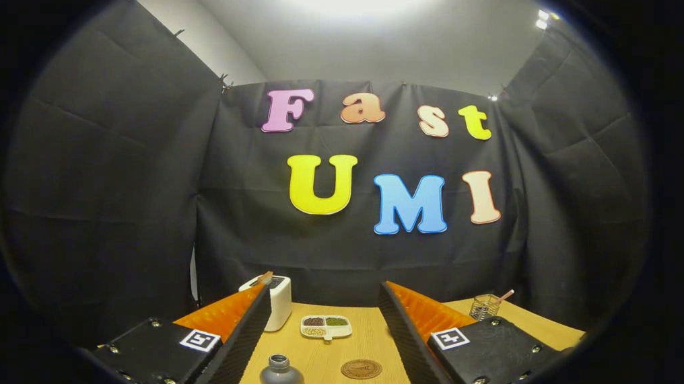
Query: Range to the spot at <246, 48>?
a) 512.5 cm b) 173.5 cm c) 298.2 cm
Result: b)
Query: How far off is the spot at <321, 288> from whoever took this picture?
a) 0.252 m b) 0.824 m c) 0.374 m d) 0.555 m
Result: b)
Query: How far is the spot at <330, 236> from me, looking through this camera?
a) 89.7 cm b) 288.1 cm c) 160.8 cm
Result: a)
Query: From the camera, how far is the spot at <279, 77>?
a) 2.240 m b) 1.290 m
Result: a)
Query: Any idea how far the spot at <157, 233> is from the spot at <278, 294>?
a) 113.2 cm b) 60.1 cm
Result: b)
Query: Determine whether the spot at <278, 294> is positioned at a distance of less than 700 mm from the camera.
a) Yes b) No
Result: a)
